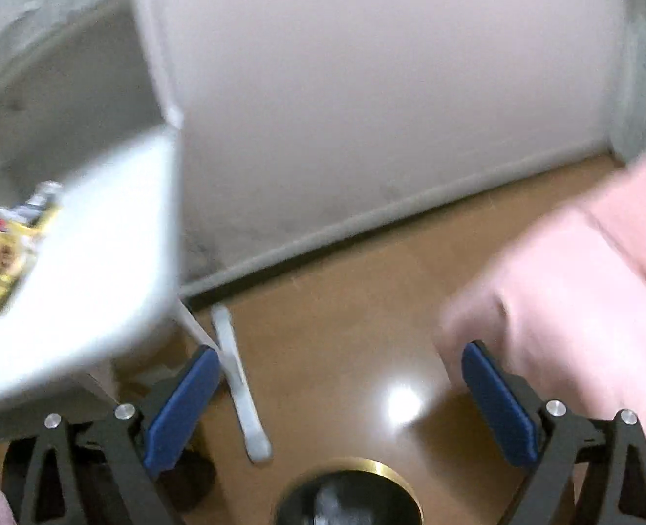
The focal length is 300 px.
<question>how far apart the white table leg at [237, 379] and the white wall at [364, 115]
Tell me briefly.</question>
<answer>Around 777 millimeters.</answer>
<question>From where the camera stands, is the surface at [267, 476] or the white table leg at [237, 379] closer? Tell me briefly.</question>
<answer>It's the surface at [267, 476].</answer>
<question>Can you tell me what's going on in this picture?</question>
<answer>A gripper with blue pads is held over a shiny brown floor, with a white table holding a colourful packet on the left, something covered in soft fabric on the right, and a pale wall behind.</answer>
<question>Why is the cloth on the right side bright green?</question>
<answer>The cloth on the right is actually pink, not green.</answer>
<question>Find the real distance, not the image one, between the surface at [473, 156] and the surface at [456, 177]. Tell me briefly.</question>
<answer>Just about 109 millimeters.</answer>
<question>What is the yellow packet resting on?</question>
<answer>The white tabletop</answer>
